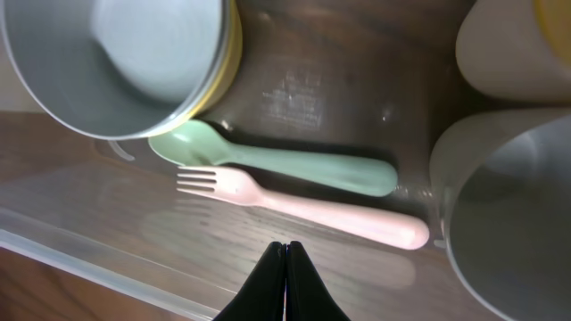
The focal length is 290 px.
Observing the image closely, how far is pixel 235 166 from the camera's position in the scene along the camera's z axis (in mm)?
198

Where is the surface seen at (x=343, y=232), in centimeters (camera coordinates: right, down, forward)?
(4.0, 4.8, 19.2)

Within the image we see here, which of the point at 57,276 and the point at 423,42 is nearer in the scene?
the point at 423,42

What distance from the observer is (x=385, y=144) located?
0.587 ft

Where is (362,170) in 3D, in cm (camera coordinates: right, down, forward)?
(4.9, 0.7, 17.6)

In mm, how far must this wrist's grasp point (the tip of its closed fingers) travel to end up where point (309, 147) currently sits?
105

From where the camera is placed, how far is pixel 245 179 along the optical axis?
0.626 feet

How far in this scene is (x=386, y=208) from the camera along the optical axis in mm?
183

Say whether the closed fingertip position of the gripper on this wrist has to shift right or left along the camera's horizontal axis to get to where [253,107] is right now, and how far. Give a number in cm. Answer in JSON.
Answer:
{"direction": "left", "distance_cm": 1.9}

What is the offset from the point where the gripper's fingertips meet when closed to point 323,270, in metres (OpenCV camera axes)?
(0.028, 0.041, 0.103)

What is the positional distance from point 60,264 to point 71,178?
7.3 cm

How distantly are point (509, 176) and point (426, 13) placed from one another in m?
0.105

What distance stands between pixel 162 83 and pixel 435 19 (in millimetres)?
169

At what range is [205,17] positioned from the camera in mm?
171

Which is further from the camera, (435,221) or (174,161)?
(174,161)

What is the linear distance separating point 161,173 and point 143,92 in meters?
0.061

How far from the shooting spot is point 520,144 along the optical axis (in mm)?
159

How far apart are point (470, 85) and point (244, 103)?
0.136m

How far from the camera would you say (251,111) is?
195 mm

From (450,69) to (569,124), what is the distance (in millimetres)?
63

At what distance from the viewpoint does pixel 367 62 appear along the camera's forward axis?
0.176 meters

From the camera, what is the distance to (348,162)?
0.179m

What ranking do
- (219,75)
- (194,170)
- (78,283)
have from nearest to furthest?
(219,75) → (194,170) → (78,283)

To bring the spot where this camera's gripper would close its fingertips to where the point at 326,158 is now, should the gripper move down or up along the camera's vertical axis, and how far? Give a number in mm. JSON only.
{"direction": "up", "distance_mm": 35}

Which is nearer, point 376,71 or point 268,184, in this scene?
point 376,71

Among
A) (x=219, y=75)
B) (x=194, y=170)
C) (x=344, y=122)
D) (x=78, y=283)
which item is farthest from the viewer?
(x=78, y=283)

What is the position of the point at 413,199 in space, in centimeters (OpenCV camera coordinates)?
(8.1, 2.5, 17.9)
